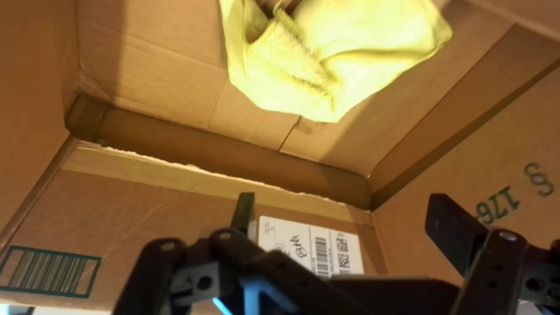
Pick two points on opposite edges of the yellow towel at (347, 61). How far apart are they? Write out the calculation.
Actual size ~ 20.2 cm
Edge pixels: (227, 61), (421, 61)
Size in the image = 421 - 227 = 194 px
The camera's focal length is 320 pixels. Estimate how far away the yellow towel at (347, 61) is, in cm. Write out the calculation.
Depth = focal length * actual size / size in the image = 320 * 20.2 / 194 = 33.3 cm
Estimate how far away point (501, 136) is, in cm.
33.6
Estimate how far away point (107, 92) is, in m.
0.413
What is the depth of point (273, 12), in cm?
30.2
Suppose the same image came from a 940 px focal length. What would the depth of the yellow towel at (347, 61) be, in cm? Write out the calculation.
Depth = focal length * actual size / size in the image = 940 * 20.2 / 194 = 97.9 cm
